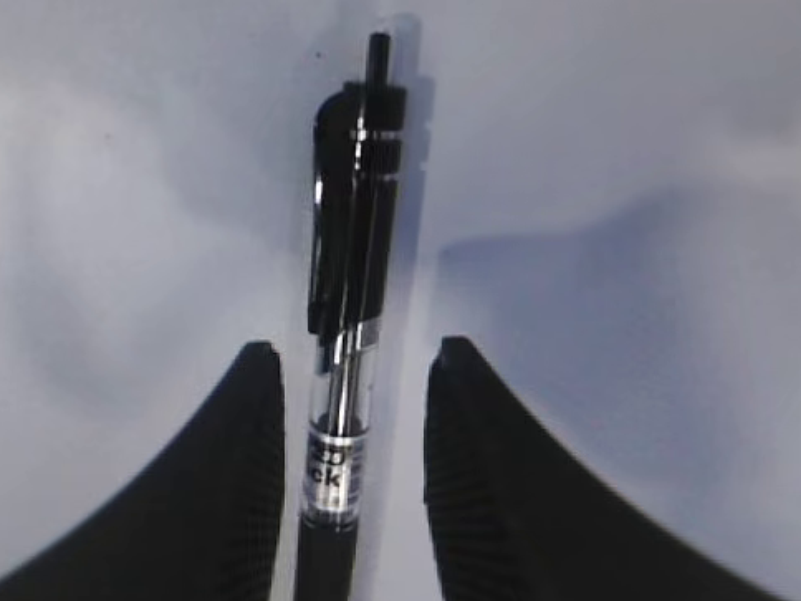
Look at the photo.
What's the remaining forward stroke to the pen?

About 0.023 meters along the axis.

